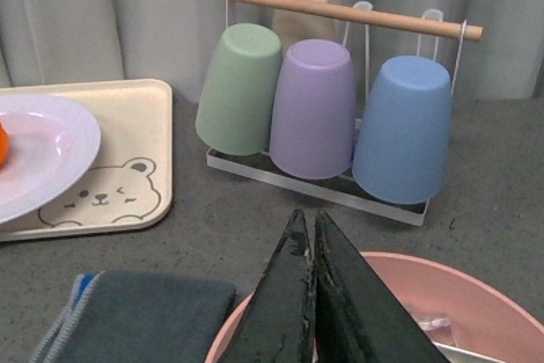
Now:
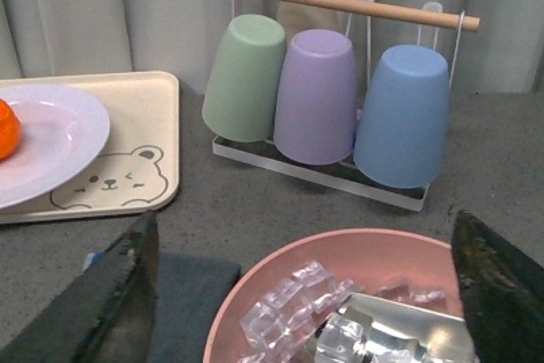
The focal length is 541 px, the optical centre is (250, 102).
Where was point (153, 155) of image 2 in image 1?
[146, 167]
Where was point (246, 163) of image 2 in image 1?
[242, 175]
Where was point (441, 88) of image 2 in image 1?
[443, 101]
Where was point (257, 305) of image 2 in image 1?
hidden
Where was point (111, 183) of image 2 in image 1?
[102, 198]
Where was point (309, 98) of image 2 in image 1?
[306, 111]
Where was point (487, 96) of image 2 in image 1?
[488, 103]
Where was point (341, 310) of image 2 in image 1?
hidden
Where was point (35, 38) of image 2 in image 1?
[24, 46]
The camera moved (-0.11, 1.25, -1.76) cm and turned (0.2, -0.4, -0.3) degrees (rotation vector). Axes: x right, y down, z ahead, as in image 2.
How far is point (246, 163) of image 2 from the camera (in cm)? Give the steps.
Same point in image 1: (242, 175)
Lens distortion: small
With the camera's turn undone = (242, 175) rotated by (-0.2, 0.4, 0.3) degrees = (245, 177)
Parallax in y = 177 − 163 = 14 px
Pixels from centre = 177 − 102 = 75 px
Depth = (focal length × move down − pixels from centre × move ahead) ÷ parallax = (541 × 1.25 − 75 × (-1.76)) ÷ 14 = (676.25 − (-132)) ÷ 14 = 808.25 ÷ 14 = 57.7 cm
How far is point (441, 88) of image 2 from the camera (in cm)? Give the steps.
Same point in image 1: (443, 101)
Lens distortion: small
With the camera's turn undone = (443, 101) rotated by (-0.2, 0.4, 0.3) degrees = (447, 104)
Parallax in y = 104 − 88 = 16 px
Pixels from centre = 104 − 102 = 2 px
Depth = (focal length × move down − pixels from centre × move ahead) ÷ parallax = (541 × 1.25 − 2 × (-1.76)) ÷ 16 = (676.25 − (-3.52)) ÷ 16 = 679.77 ÷ 16 = 42.5 cm
